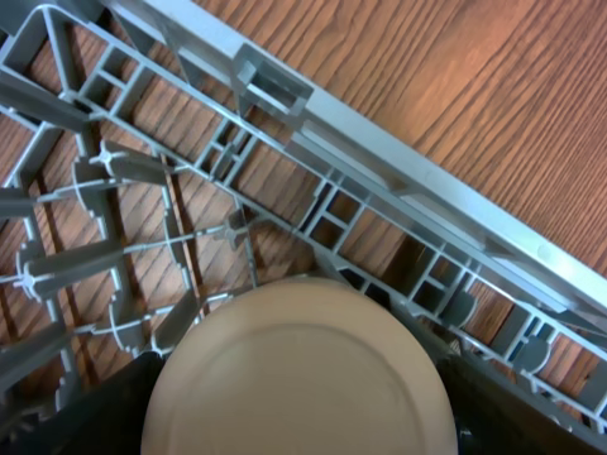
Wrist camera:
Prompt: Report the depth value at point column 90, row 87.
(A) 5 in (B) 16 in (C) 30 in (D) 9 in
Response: (D)

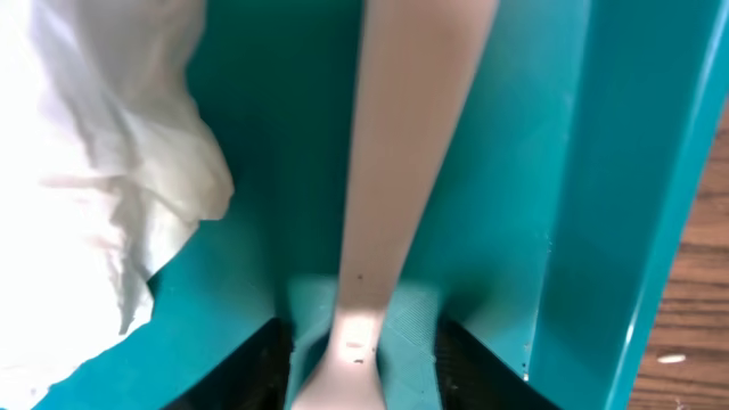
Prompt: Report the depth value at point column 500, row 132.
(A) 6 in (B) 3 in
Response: (B)

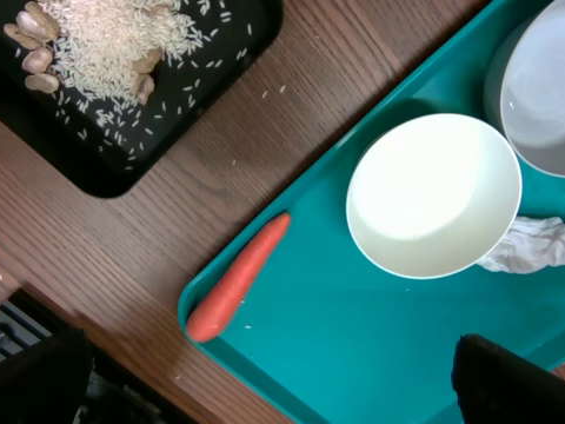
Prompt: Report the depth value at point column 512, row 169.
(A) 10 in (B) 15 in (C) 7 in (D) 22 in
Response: (A)

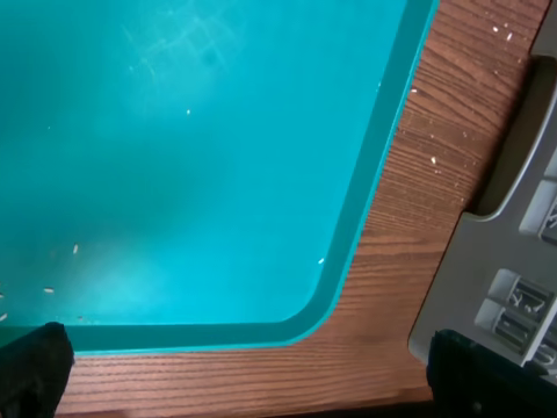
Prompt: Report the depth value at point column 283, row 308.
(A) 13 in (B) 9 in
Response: (A)

